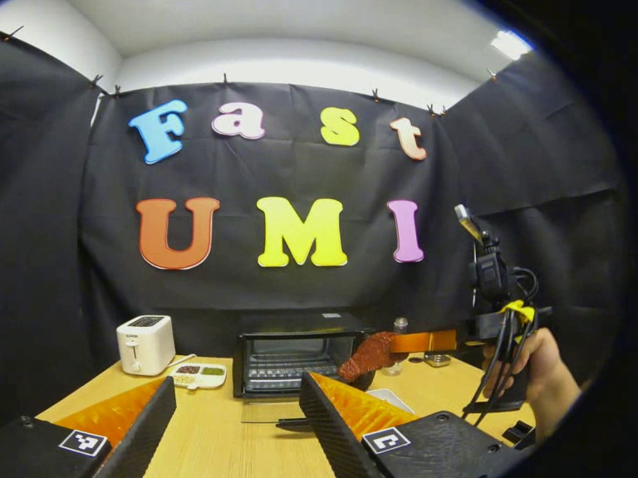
[request] Which is farther from the spot the photo was taken from, the white toaster at pixel (144,344) or the electric oven at pixel (297,363)?
[reply] The electric oven
[request] Point (416,366) vs point (59,424), which is nearer the lens?
[reply] Point (59,424)
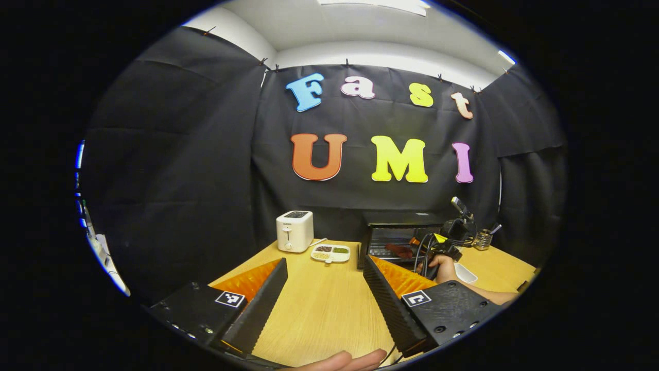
[request] Which is farther from the spot the photo was taken from, point (358,216) or the white toaster at pixel (294,230)?
[reply] Point (358,216)
[request] Point (383,93) vs the wooden table at pixel (324,304), which is nearer the lens?
[reply] The wooden table at pixel (324,304)
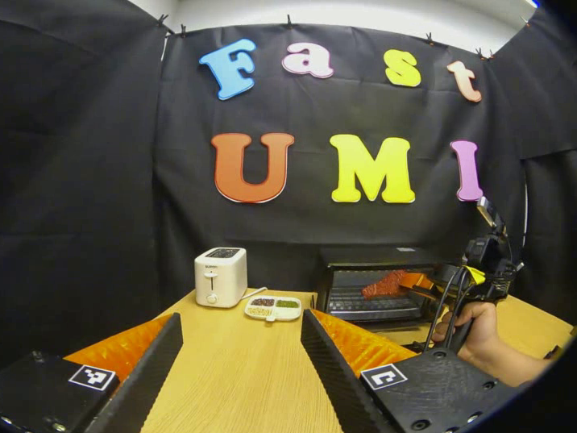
[request] Which is farther from the spot the photo was taken from, the white toaster at pixel (220,276) or the wooden table at pixel (232,393)?
[reply] The white toaster
[request] Point (135,124) vs point (359,52), which is nearer the lens?
[reply] Point (135,124)
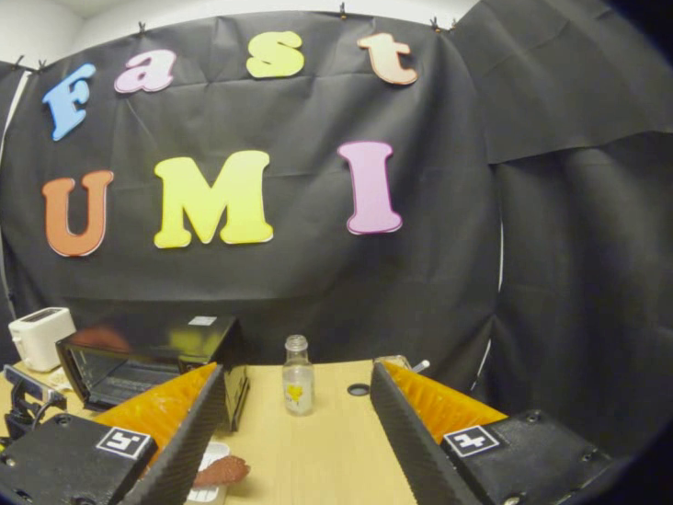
[request] Which is farther from the spot the photo was taken from, the oven at pixel (143,358) or point (186,282)?
[reply] Point (186,282)
[request] Point (388,169) vs point (116,373), which is nearer the lens?
[reply] Point (116,373)
